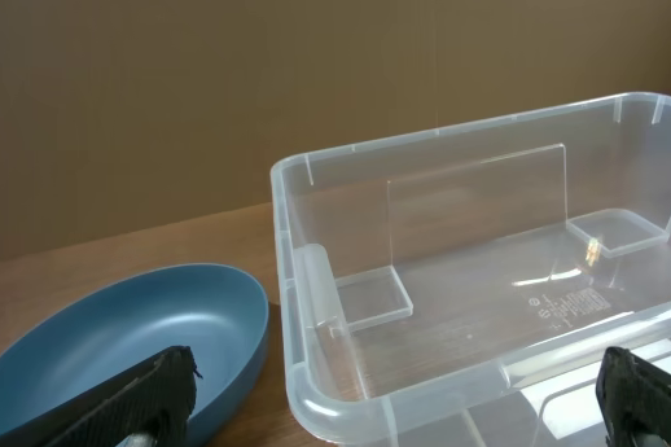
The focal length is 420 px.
Operator: To get my fingers lined up with the blue bowl at (194, 306), which way and how far do I move sideways?
A) left by 19 cm B) right by 19 cm
Robot: A
Operator: Need the left-right offset of the container at (503, 244) wrt the fingertips.
A) right by 11 cm B) left by 11 cm
Robot: A
Operator: Estimate how much forward motion is left before the fingertips draw level with the blue bowl at (194, 306).
A) 24 cm B) 14 cm
Robot: A
Operator: Tool tip moves 20 cm along its heading. Still short of the container at (503, 244) afterwards?
A) No B) Yes
Robot: B
